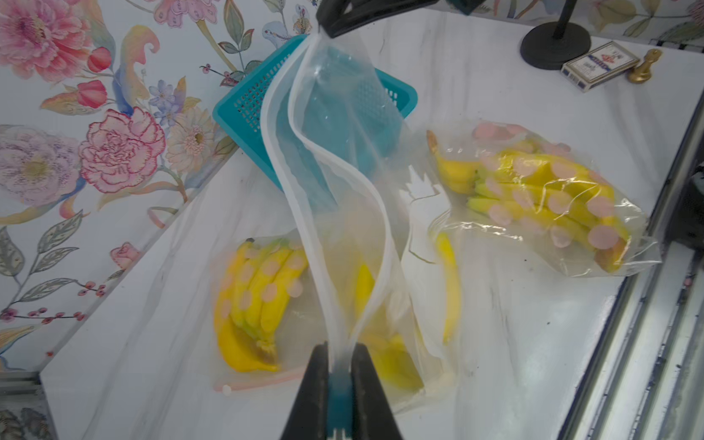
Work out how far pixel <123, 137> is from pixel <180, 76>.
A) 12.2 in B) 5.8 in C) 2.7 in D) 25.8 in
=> B)
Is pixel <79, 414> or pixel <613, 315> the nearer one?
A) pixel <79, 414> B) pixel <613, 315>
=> B)
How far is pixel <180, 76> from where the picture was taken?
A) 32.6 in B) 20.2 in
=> B)
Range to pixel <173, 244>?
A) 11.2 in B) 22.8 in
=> B)
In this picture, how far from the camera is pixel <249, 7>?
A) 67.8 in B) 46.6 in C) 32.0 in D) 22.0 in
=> D)
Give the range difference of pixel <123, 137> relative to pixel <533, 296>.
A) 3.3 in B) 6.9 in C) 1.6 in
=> A)
